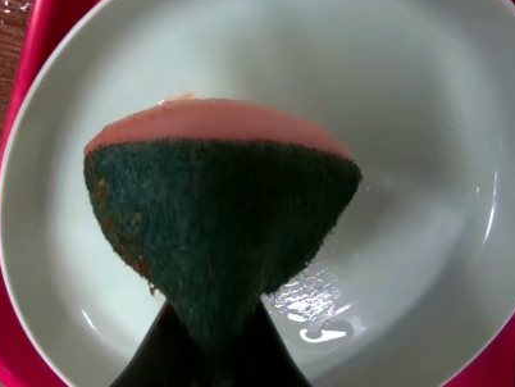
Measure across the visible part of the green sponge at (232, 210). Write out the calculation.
Actual span ≈ 3.5 cm
Edges: (160, 139), (296, 273)
Span in the image = sqrt((296 - 160)^2 + (273 - 139)^2) = 191 px
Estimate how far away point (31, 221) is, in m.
0.137
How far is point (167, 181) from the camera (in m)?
0.068
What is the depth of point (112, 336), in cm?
15.8
